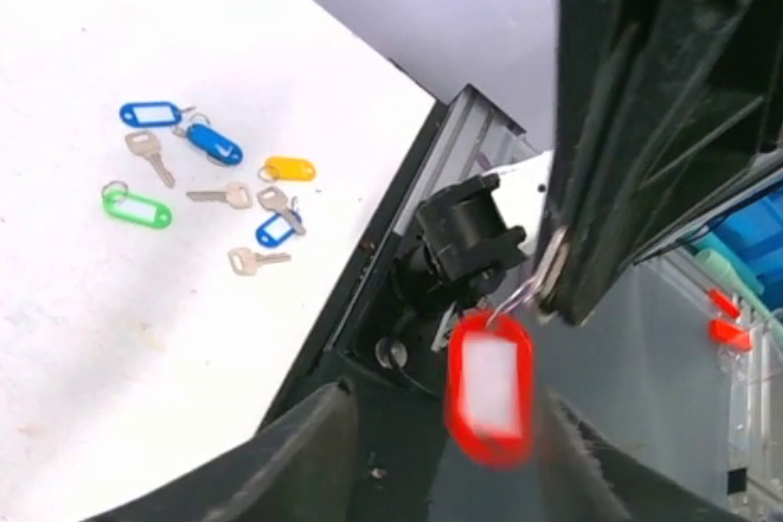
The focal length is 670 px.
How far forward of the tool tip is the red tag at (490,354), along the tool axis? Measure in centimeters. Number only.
2.3
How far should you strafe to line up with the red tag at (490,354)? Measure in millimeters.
right by 12
